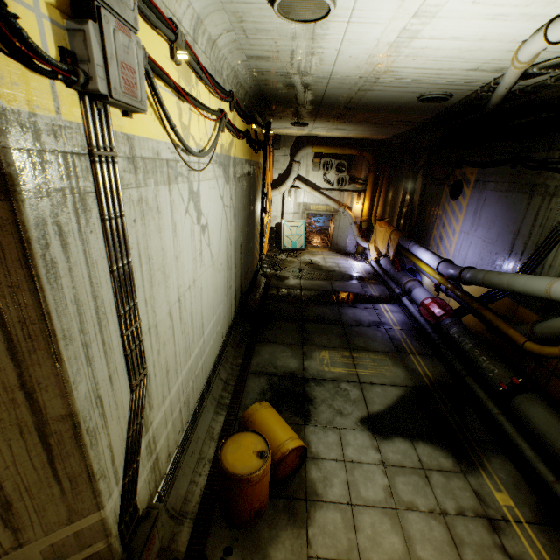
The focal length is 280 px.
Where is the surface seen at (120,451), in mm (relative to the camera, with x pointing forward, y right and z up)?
(2861, -1632, -1748)

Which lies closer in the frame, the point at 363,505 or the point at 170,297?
the point at 170,297

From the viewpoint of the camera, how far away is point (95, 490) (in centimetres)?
255

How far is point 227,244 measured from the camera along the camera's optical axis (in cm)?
693

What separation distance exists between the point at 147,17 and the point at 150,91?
652 millimetres

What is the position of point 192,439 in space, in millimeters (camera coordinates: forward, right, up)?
(5234, -1628, -2985)

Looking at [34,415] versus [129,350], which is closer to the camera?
[34,415]

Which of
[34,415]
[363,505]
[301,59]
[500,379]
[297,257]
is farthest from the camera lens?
[297,257]

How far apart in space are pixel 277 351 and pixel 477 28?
7.86 meters

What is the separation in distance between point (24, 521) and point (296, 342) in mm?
7209

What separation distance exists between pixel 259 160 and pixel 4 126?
10.6m

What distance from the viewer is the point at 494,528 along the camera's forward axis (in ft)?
14.7

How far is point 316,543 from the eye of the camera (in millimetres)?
4172

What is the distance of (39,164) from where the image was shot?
1732 mm

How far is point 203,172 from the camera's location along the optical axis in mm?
4738

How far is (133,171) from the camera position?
272 cm

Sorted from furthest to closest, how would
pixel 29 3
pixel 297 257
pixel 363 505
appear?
pixel 297 257
pixel 363 505
pixel 29 3

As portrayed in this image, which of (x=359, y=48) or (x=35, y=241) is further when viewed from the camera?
(x=359, y=48)

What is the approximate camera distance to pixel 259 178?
38.5ft

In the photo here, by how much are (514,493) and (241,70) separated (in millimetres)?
9811

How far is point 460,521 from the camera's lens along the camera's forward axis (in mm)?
4559

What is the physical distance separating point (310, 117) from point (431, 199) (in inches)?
277

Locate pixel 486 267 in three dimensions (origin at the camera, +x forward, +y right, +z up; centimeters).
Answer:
(939, 694, 43)
